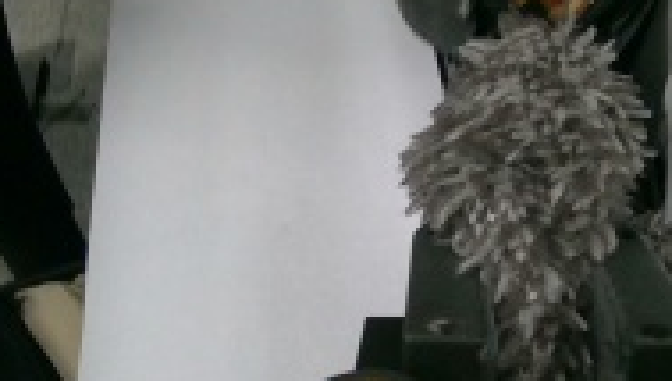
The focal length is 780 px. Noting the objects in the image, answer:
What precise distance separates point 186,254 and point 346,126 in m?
0.070

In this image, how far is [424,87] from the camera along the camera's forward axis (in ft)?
0.911

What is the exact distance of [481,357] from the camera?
0.244 ft

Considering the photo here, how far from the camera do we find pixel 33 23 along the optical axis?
167.0 centimetres

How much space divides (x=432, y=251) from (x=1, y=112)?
1.510 ft

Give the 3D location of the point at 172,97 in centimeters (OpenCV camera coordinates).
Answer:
(-6.1, -3.5, 31.0)

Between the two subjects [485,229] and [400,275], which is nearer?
[485,229]

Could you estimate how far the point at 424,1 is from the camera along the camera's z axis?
12.0cm

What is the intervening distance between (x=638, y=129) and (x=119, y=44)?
0.281 meters

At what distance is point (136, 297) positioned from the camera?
0.253 metres

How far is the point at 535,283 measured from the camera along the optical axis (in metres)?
0.085

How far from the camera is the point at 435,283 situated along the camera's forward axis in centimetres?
8.5

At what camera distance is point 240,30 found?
1.071ft

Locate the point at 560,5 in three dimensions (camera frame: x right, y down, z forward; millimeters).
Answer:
(35, -29, 119)

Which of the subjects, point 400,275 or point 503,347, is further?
point 400,275

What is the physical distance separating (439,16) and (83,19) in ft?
5.361

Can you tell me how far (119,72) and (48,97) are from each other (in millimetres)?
1259

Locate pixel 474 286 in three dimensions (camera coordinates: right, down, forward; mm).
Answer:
(16, 11, 84)

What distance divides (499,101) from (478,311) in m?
0.031

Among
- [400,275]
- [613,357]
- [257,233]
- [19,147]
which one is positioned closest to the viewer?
[613,357]

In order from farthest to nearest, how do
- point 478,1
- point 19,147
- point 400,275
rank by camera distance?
point 19,147 > point 400,275 > point 478,1

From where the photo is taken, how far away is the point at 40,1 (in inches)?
67.53

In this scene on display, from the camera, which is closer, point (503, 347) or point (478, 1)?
point (503, 347)
